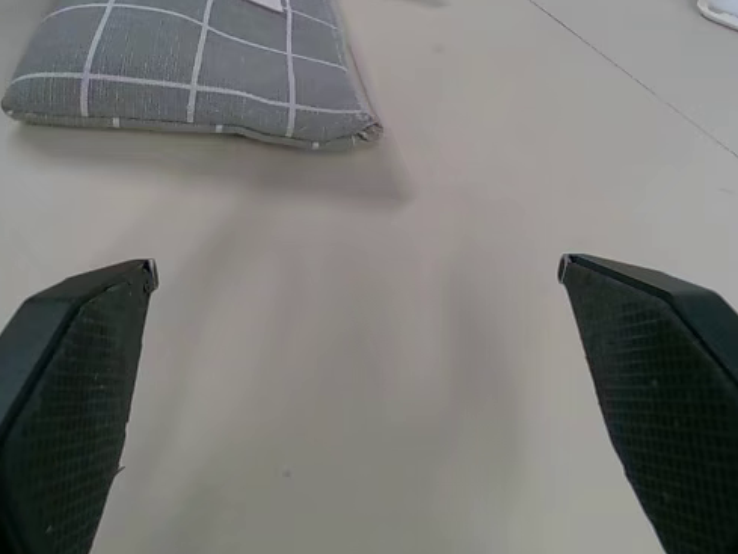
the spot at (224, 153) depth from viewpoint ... 0.213 m
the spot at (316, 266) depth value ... 0.188 m
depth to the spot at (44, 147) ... 0.192 m
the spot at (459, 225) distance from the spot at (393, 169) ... 0.035 m
